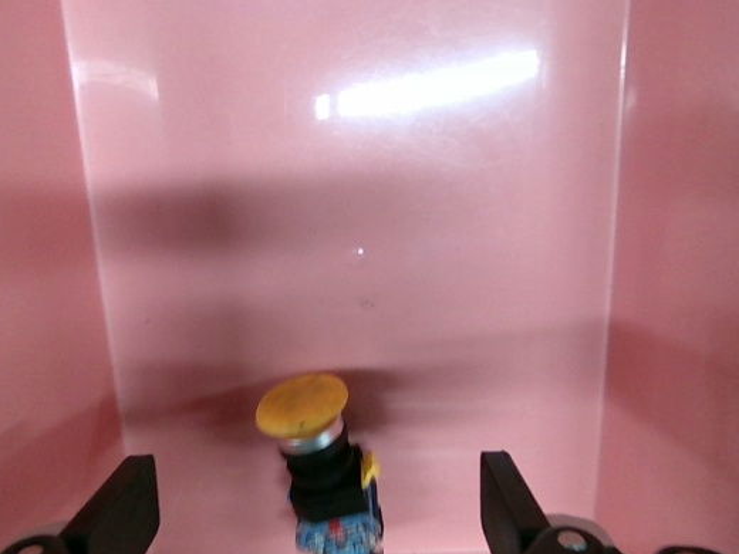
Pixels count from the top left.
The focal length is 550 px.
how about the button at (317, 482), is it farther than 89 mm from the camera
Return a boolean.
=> true
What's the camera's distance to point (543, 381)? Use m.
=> About 0.243 m from the camera.
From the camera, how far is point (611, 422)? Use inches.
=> About 9.2 in.
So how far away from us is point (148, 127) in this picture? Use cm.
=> I'd estimate 21.3 cm.
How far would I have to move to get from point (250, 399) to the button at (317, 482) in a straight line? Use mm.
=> approx 48 mm
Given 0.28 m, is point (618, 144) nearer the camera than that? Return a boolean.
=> true
